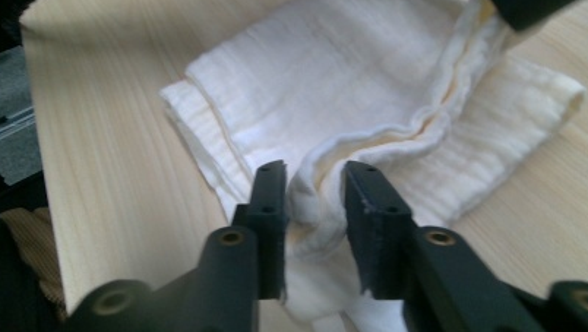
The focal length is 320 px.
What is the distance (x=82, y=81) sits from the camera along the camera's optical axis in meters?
0.20

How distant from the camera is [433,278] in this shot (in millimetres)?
57

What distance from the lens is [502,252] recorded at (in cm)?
12.2

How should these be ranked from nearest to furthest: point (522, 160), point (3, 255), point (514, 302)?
point (514, 302) < point (522, 160) < point (3, 255)

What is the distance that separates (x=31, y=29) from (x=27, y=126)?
1.15 meters

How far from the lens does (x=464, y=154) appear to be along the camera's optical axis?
125 mm

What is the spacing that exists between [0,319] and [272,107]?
0.590ft

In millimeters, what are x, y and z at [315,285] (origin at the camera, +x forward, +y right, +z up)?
(109, 7, -41)

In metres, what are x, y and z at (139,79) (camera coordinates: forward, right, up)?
(0.192, -0.094, 0.053)

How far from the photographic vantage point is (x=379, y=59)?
172 millimetres

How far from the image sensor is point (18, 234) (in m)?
0.24

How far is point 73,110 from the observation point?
0.18m

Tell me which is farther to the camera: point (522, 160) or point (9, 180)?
point (9, 180)

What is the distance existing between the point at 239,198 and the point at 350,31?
0.12 m

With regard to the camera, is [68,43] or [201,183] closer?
[201,183]

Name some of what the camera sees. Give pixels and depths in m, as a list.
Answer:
- cloth (329, 81): 0.168 m

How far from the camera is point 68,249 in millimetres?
141

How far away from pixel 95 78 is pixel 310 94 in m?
0.14
